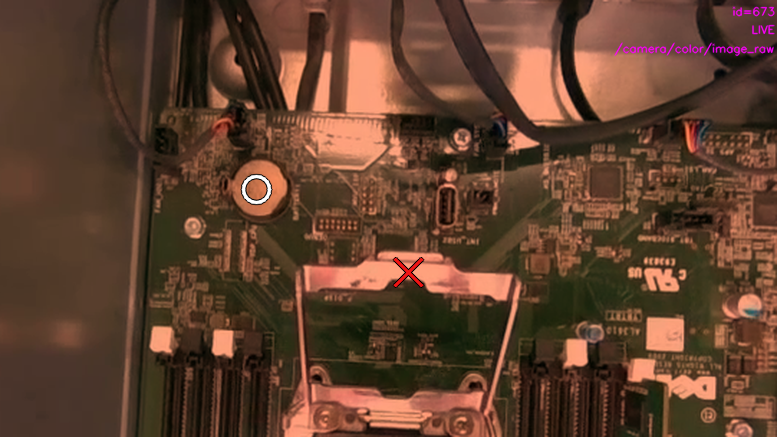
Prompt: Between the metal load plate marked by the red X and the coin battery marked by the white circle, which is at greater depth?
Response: the coin battery

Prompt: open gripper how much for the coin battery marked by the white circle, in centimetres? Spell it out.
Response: two centimetres

